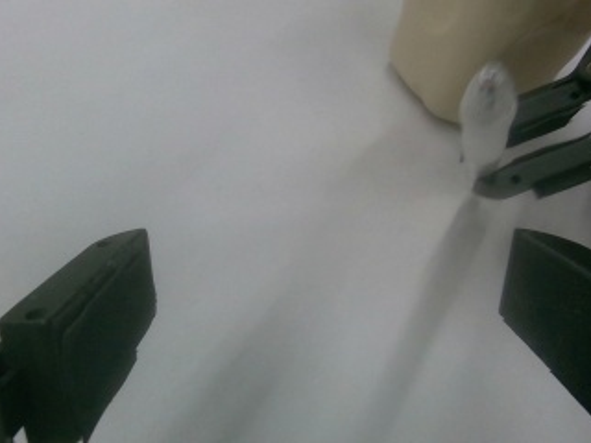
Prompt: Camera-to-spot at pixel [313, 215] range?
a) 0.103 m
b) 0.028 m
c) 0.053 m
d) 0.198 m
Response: d

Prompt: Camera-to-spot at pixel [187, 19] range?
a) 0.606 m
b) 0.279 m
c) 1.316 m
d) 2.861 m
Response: b

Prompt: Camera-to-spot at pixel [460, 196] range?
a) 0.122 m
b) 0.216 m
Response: b

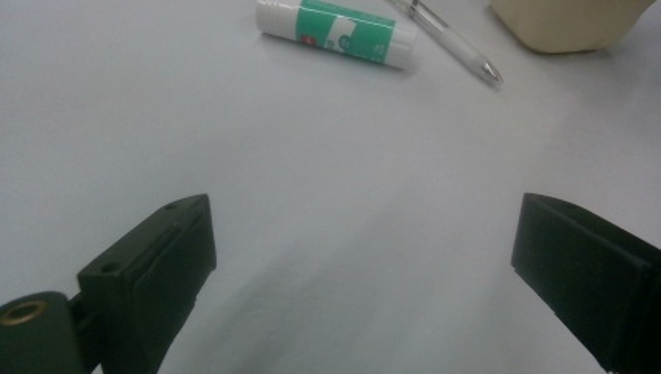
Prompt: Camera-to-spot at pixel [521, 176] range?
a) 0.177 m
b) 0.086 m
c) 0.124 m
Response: a

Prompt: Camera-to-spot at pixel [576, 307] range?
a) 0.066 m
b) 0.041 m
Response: a

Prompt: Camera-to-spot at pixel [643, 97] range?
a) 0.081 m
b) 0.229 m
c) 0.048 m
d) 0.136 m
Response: b

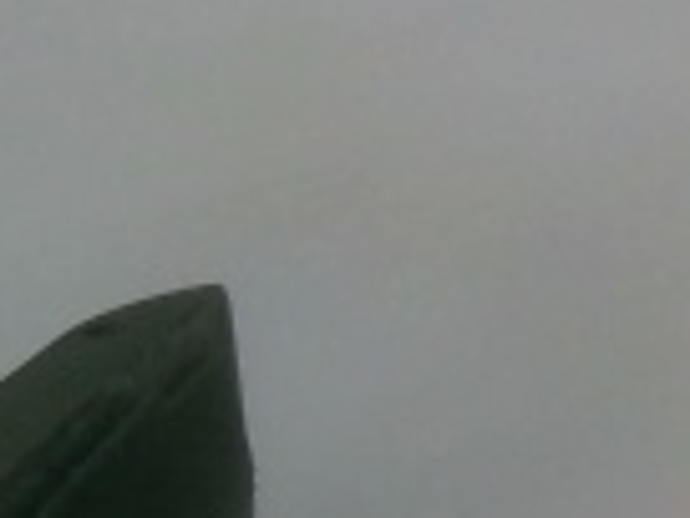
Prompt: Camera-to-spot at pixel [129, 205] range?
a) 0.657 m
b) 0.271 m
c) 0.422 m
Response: b

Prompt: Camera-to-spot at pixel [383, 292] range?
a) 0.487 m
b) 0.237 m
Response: b

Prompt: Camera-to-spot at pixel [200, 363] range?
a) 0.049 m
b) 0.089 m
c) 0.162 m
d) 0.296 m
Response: b

